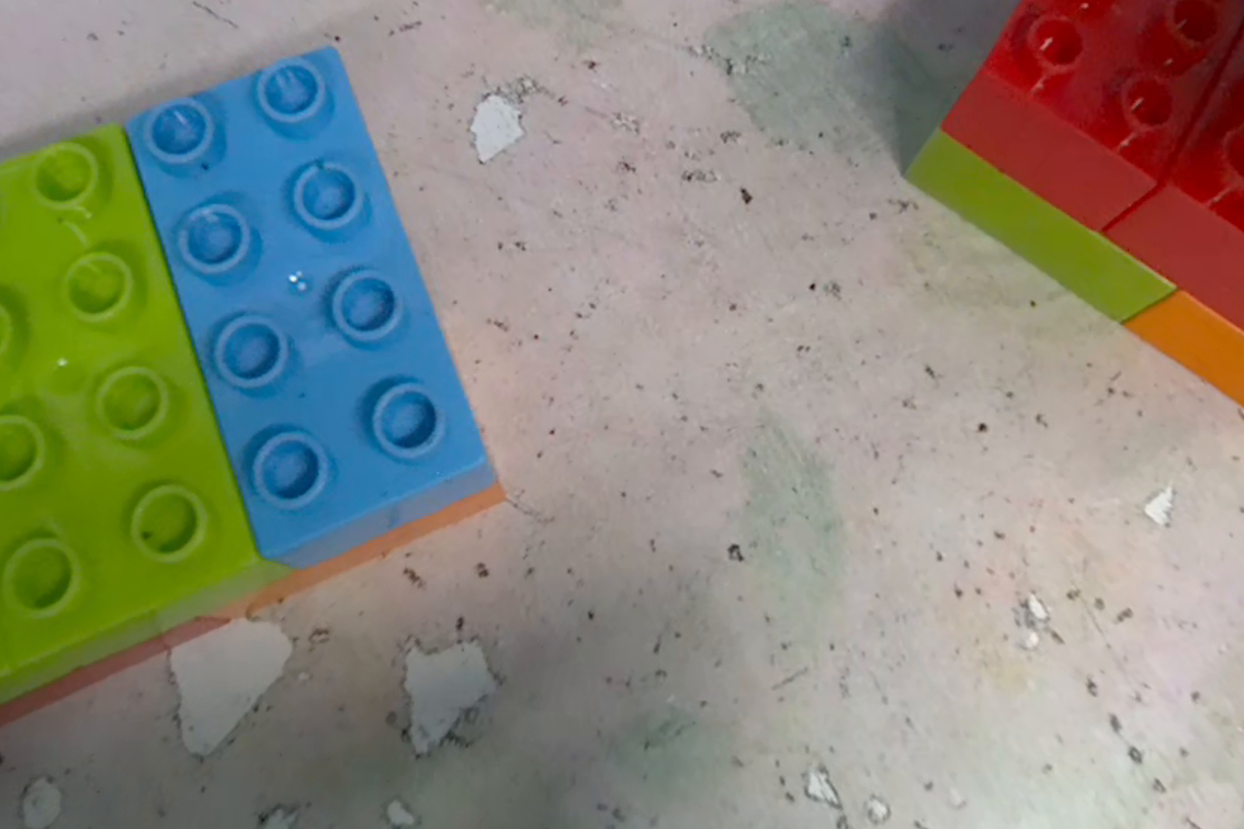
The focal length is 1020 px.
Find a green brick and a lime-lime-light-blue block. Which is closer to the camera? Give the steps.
Green brick: at (954, 173), depth ~ 18.1 cm
Lime-lime-light-blue block: at (310, 312), depth ~ 13.9 cm
Comparison: 13.9 < 18.1
Closer: lime-lime-light-blue block
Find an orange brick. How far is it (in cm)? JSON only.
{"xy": [1176, 324], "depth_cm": 17.7}
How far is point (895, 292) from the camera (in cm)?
18.6
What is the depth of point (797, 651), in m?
0.17
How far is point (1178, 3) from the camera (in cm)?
15.6
